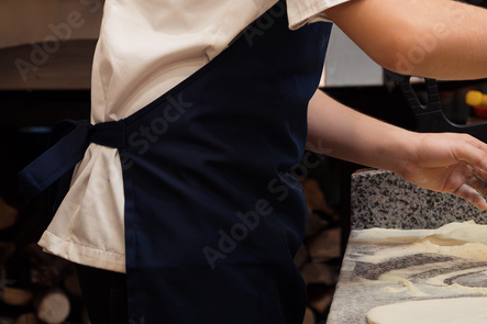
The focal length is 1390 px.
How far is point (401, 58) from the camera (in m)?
1.72
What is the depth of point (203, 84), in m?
1.89
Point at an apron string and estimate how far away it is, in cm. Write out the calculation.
Location: (68, 153)
Endpoints: (20, 186), (119, 121)
Size in the image = √((119 - 20)² + (186 - 121)²) = 118 px
True size ≈ 17.1 cm
Distance = focal length × true size / size in the image = 1390 × 17.1 / 118 = 201.4 cm
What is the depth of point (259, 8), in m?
1.85
